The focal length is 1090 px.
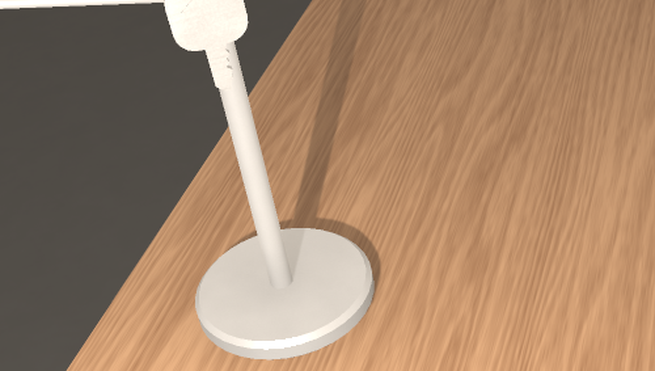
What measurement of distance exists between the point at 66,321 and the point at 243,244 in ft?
3.856

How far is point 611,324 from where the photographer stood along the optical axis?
0.580 meters

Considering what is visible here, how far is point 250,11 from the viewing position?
2593 mm

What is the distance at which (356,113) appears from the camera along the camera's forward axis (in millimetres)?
793

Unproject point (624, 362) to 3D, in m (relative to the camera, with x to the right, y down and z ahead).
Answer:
(0.148, 0.089, 0.557)

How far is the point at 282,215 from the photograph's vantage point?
0.707 m

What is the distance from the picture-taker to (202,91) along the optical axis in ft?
7.596

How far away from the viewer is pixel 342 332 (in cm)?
60.0

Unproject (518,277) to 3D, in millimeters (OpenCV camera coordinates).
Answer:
(107, 52, 622)

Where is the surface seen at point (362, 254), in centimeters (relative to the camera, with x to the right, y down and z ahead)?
(2.0, 4.1, 63.9)

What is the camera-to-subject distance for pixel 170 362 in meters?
0.611

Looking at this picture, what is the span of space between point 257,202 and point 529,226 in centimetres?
17.2

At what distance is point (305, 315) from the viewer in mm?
604

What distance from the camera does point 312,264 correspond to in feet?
2.097
